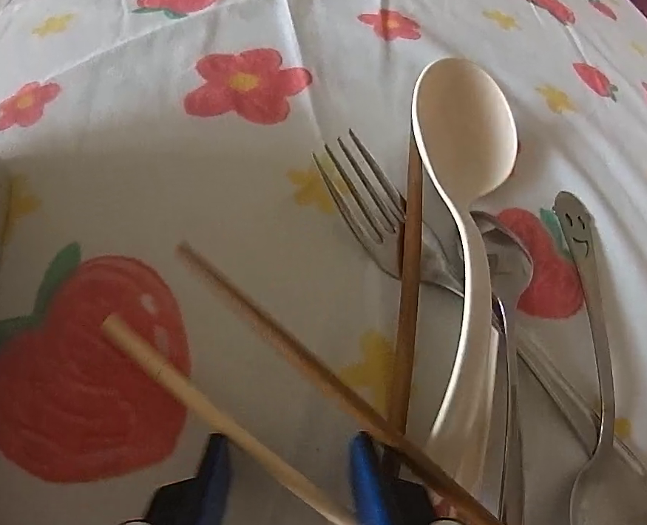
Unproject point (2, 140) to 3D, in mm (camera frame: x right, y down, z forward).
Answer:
(-144, -63, 167)

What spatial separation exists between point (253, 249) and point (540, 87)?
19.2 cm

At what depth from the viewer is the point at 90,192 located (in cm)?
15.7

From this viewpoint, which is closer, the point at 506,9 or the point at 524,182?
the point at 524,182

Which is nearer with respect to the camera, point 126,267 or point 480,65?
point 126,267

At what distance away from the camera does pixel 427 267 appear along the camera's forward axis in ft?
0.518

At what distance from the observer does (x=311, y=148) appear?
0.177 m

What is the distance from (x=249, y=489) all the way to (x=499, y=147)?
6.30 inches

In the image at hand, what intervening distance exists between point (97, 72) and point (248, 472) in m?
0.193

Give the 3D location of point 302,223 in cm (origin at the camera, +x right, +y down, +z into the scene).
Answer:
(-0.7, -1.4, 16.0)

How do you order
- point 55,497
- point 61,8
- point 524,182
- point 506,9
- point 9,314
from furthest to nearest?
point 506,9, point 61,8, point 524,182, point 9,314, point 55,497

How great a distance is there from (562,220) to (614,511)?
0.391 feet

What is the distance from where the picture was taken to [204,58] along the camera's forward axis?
0.654ft

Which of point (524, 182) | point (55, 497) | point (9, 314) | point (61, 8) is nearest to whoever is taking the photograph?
point (55, 497)

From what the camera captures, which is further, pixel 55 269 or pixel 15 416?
pixel 55 269

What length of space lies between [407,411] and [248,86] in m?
0.150

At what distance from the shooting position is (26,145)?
0.166m

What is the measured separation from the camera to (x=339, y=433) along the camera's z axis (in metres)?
0.128

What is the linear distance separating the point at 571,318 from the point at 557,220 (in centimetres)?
4.6

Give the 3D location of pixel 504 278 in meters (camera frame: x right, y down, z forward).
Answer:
(0.067, 0.004, 0.159)

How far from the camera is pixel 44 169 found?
6.32 inches

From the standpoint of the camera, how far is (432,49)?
225 mm

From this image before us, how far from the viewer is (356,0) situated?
0.241 metres
